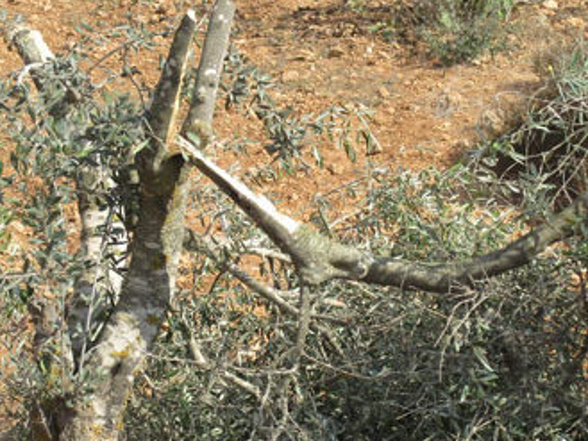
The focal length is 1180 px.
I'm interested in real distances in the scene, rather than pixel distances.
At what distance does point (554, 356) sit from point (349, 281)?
1.98 ft

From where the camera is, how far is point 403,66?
27.0ft

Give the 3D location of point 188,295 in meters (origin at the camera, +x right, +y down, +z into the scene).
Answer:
(-0.34, 0.24, 3.79)

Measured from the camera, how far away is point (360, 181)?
14.1 ft

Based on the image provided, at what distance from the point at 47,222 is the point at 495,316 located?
1.20 m

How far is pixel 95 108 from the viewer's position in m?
3.32

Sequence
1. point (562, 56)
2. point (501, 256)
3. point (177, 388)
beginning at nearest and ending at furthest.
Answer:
point (501, 256), point (177, 388), point (562, 56)

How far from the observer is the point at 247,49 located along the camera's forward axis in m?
8.67

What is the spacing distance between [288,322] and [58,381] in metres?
0.69

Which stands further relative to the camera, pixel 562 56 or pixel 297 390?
pixel 562 56

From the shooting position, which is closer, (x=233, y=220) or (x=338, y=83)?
(x=233, y=220)

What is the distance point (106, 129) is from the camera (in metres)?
3.14

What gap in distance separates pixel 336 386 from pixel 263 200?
2.28 feet

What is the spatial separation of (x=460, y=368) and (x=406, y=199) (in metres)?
1.05

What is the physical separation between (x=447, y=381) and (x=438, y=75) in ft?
16.6

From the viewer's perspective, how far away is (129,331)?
3.36 m

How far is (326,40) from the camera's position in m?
8.71

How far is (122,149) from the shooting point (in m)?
3.22

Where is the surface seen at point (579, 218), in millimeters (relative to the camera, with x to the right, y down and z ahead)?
(690, -5, 2885)

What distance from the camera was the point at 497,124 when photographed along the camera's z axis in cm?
714

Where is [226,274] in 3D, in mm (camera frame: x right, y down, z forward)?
(-226, 177, 3908)

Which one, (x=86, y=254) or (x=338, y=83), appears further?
(x=338, y=83)

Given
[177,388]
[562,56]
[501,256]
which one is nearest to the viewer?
[501,256]
